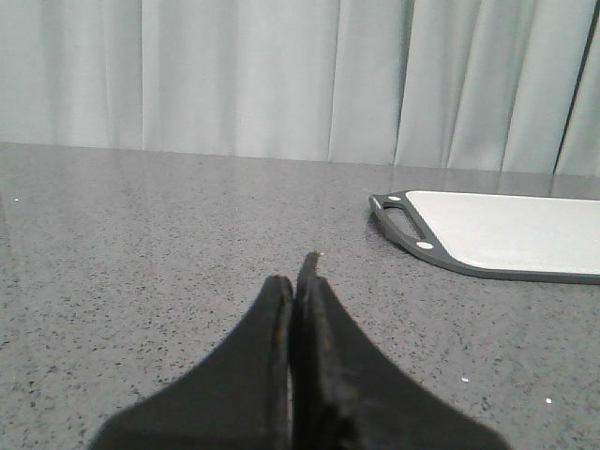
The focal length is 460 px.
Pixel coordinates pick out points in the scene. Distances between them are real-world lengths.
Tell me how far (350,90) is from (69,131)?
0.470 meters

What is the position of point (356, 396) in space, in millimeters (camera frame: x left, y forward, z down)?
(-8, 66, 27)

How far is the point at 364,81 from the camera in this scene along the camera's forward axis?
0.742 metres

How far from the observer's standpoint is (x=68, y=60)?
733 millimetres

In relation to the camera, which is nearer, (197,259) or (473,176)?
(197,259)

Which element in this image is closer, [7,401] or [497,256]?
[7,401]

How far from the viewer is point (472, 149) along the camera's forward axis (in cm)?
79.2

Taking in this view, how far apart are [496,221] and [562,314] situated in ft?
0.605

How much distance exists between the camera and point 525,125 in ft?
2.539

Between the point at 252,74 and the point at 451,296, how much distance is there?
513mm

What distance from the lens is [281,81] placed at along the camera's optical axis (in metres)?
0.743

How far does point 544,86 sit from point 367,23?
0.307 metres

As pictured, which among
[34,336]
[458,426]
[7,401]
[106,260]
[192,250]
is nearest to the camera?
[458,426]

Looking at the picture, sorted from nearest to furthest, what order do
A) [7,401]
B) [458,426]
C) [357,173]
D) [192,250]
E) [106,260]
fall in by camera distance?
[458,426] < [7,401] < [106,260] < [192,250] < [357,173]

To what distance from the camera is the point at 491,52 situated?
2.417 feet

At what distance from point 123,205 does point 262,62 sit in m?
0.344

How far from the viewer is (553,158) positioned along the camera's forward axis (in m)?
0.797

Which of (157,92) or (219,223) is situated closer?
(219,223)

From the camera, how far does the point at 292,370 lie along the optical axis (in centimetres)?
11.2

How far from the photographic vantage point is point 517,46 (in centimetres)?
74.3

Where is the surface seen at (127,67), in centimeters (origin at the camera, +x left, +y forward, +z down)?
(27.5, 73.6, -21.7)

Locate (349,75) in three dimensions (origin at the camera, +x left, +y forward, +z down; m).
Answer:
(-0.077, 0.737, -0.206)

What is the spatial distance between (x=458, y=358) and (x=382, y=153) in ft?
1.764
